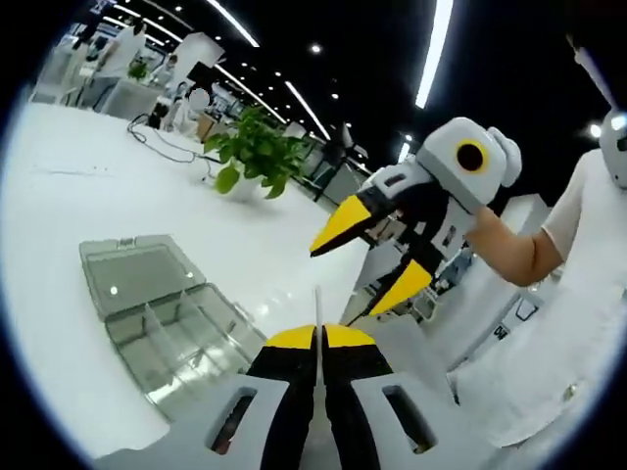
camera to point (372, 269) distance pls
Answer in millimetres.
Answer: ~1209 mm
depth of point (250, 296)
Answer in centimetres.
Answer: ~33.7 cm
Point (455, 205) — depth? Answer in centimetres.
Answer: ~14.8 cm
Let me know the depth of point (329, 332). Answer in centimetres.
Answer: ~9.4 cm
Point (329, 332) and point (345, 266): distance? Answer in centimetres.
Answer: ~73.3 cm
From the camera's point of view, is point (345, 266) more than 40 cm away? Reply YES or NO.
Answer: YES
